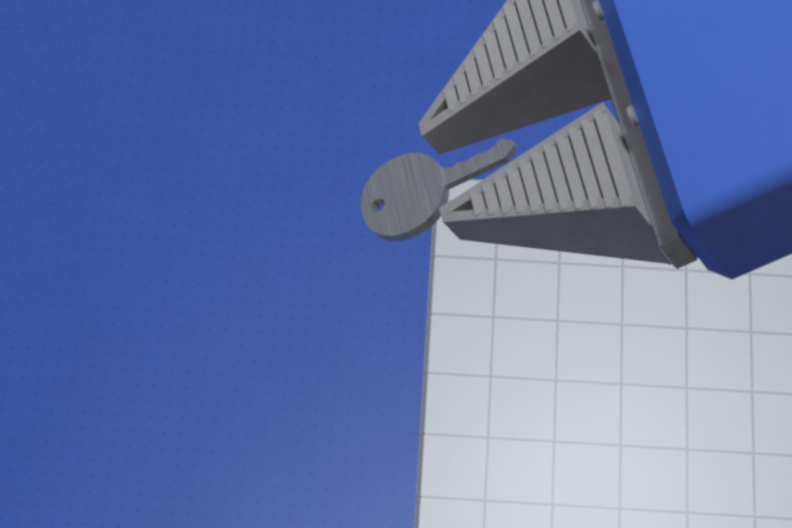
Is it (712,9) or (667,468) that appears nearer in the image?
(712,9)

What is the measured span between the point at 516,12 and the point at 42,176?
1.193 m

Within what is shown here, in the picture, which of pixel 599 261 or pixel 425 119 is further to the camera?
pixel 599 261

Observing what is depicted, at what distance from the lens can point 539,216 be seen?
0.460 m

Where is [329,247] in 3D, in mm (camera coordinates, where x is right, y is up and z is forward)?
(-55, 13, 1608)

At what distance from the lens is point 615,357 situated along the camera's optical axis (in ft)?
2.671

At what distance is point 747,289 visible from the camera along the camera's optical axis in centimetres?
82.8

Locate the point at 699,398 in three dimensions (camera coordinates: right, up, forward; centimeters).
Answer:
(12.6, -5.6, 80.6)

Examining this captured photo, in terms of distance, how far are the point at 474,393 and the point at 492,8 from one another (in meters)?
0.947

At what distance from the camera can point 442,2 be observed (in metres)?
1.714

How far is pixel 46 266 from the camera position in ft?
5.248

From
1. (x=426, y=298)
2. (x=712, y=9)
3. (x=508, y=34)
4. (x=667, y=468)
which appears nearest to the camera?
(x=712, y=9)

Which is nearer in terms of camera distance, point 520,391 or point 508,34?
point 508,34

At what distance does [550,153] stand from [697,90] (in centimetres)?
3.9

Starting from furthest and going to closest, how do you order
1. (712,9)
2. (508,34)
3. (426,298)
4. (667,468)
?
(426,298), (667,468), (508,34), (712,9)

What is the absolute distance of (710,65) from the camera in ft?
1.468

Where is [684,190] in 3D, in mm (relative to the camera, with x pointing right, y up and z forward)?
(64, 16, 435)

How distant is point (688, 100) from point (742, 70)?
0.045 feet

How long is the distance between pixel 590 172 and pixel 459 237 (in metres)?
0.045

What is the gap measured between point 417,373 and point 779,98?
1134 mm

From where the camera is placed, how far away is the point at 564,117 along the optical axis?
1.663 meters

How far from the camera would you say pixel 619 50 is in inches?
18.35

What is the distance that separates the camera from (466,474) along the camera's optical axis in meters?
0.791
